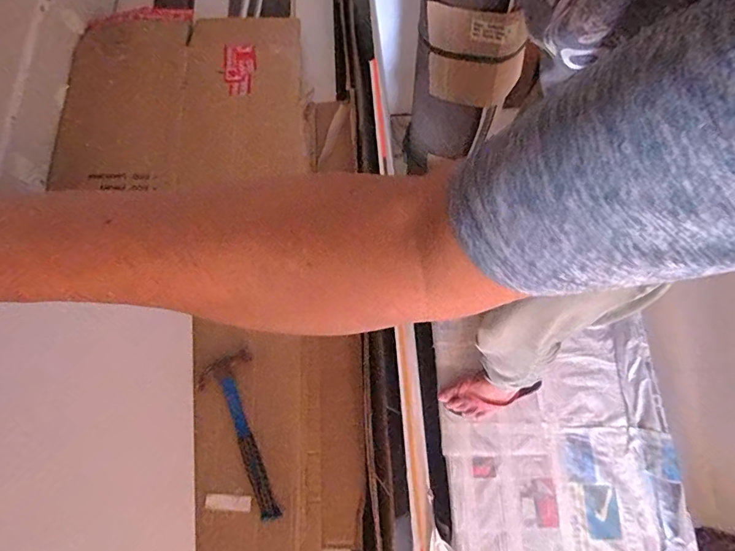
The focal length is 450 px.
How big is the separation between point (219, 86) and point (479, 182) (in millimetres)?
1013

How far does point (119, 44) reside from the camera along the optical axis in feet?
3.405

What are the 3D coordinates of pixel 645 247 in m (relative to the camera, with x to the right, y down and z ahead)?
(0.094, -0.009, 0.152)

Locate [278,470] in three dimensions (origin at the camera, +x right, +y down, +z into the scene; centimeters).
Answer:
(-15.2, 33.2, 76.3)

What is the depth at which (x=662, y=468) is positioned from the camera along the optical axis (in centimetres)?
104.1

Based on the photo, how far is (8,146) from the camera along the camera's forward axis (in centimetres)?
86.2

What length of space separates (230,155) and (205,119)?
11.1 centimetres

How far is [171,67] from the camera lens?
1035 millimetres

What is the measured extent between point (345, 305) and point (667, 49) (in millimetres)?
147

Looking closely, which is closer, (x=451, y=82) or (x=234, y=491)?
(x=234, y=491)

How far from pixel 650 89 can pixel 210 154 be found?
96.1cm

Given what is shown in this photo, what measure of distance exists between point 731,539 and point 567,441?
0.424 meters

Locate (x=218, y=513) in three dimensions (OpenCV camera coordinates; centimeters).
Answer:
(-24.5, 39.1, 73.9)

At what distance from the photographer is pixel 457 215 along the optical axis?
0.622ft

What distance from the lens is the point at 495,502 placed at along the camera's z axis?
1.100 meters

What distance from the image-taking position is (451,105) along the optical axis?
3.893 ft

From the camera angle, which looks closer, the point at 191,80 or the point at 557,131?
the point at 557,131

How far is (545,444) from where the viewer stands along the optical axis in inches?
45.11

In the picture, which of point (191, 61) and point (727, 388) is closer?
point (191, 61)

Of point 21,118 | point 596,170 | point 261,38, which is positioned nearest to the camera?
point 596,170

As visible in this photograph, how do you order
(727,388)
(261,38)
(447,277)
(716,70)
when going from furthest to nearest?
(727,388)
(261,38)
(447,277)
(716,70)

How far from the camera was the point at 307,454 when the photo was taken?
2.556ft

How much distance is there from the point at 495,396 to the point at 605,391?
0.938 ft
